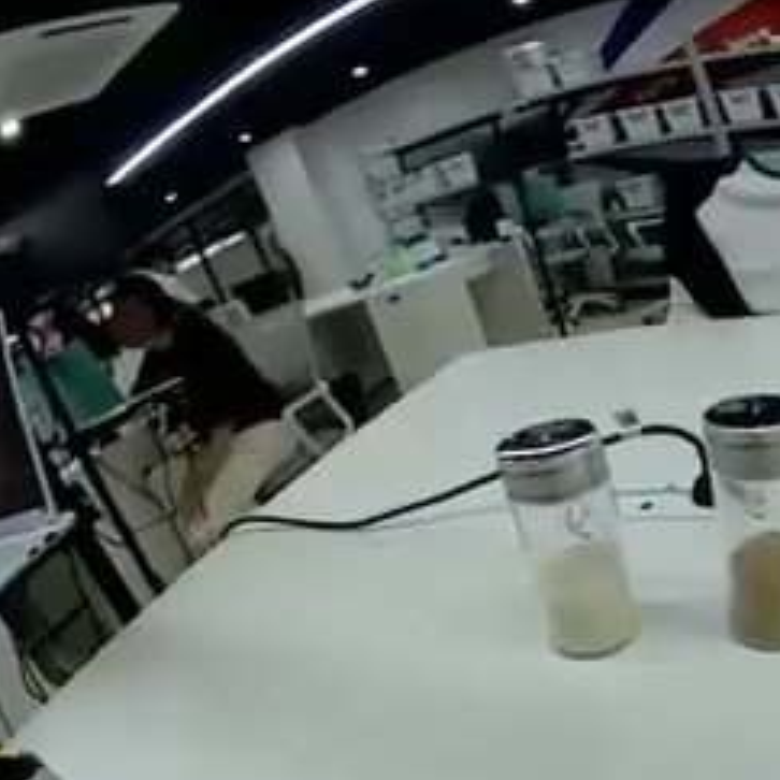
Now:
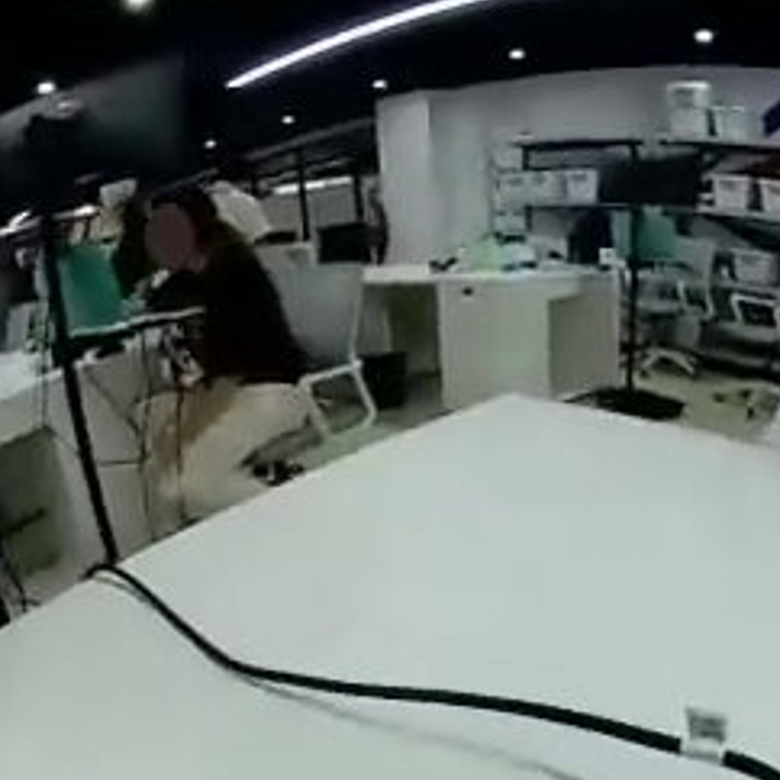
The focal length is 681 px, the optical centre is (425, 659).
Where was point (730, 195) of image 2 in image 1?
[595, 135]
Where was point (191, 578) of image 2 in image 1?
[300, 503]
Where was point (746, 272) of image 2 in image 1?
[633, 199]
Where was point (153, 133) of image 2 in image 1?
[88, 240]
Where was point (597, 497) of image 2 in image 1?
[551, 386]
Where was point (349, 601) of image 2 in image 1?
[416, 479]
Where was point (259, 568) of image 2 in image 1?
[347, 488]
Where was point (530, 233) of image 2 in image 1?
[429, 229]
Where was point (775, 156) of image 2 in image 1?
[622, 86]
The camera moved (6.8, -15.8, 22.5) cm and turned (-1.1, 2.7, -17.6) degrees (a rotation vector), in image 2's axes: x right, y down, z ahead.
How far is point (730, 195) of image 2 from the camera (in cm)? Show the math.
In image 1: (595, 135)
Lens distortion: too large to triangulate
Depth by eye ≈ 338.3 cm
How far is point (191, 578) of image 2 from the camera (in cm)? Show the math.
In image 1: (300, 503)
Lens distortion: too large to triangulate
Depth by eye ≈ 49.6 cm
